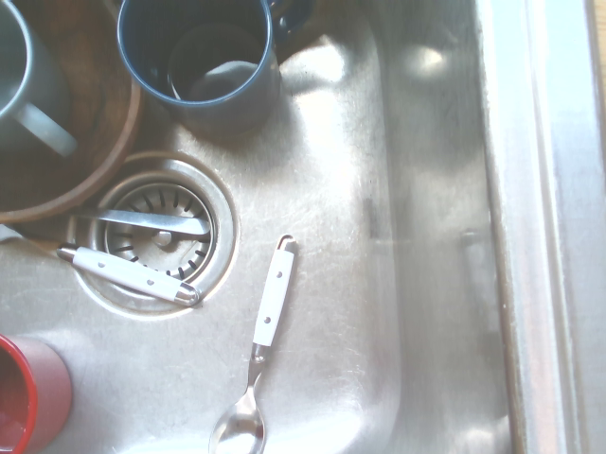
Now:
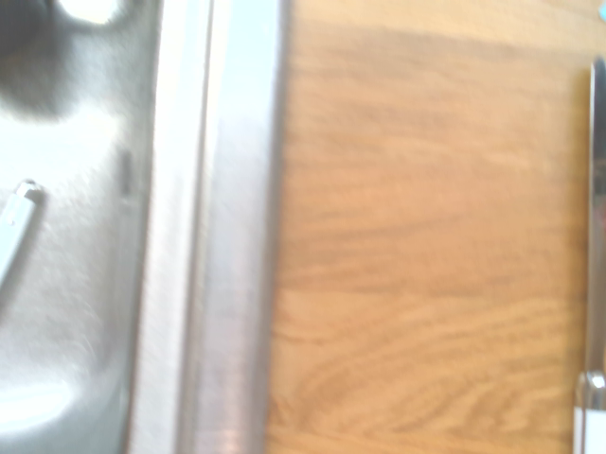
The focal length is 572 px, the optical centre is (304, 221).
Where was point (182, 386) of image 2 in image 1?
[566, 420]
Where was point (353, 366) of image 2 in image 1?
out of view
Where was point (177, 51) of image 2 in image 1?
[512, 110]
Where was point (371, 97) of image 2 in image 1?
out of view
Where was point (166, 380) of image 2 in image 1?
[551, 416]
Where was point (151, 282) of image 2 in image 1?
[521, 325]
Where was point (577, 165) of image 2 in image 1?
out of view
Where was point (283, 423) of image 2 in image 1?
out of view
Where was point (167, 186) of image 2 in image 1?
[520, 235]
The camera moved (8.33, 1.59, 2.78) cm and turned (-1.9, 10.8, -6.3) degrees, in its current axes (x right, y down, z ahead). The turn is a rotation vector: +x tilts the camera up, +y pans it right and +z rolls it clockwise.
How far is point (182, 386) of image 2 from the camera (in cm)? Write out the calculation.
Match in image 1: (566, 420)
Lens distortion: small
With the camera's turn undone = (566, 420) rotated by (1.9, -10.8, 6.3) degrees = (423, 408)
Disparity in x = 423 − 182 = 241 px
Pixels from centre = 423 − 304 = 119 px
Depth = (focal length × move right − pixels from centre × move ahead) ÷ disparity = (572 × 8.33 − 119 × 2.78) ÷ 241 = (4764.76 − 330.82) ÷ 241 = 4433.94 ÷ 241 = 18.4 cm
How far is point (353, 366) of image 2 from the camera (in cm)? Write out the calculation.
Match in image 1: out of view, so can't triangulate
Estimated depth ≈ 20.2 cm
